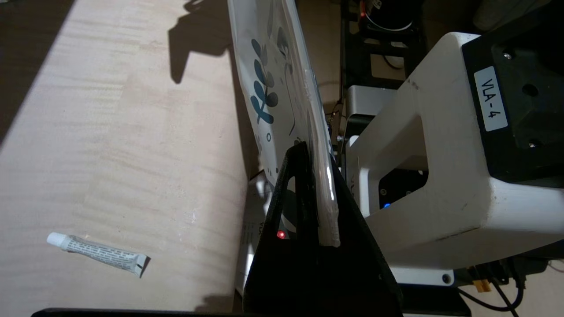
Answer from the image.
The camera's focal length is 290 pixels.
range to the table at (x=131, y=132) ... 26.2 cm
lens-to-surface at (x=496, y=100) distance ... 15.7 cm
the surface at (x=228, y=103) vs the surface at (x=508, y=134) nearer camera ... The surface at (x=508, y=134)
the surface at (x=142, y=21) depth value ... 30.8 cm
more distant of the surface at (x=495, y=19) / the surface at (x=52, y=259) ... The surface at (x=495, y=19)
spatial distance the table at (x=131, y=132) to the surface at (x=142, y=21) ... 13.5 cm
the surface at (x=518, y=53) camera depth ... 16.4 cm
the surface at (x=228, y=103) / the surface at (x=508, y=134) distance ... 22.9 cm
